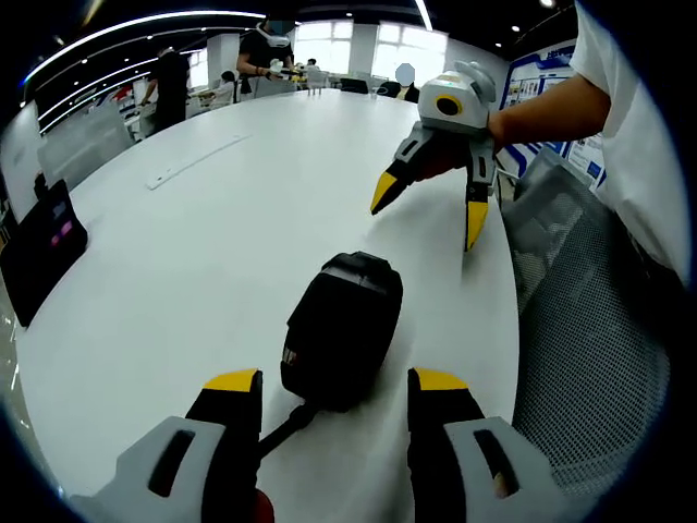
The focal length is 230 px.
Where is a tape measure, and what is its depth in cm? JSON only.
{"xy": [341, 326], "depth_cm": 9.3}
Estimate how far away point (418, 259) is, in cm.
24.3
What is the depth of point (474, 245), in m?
0.273
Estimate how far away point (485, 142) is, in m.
0.196
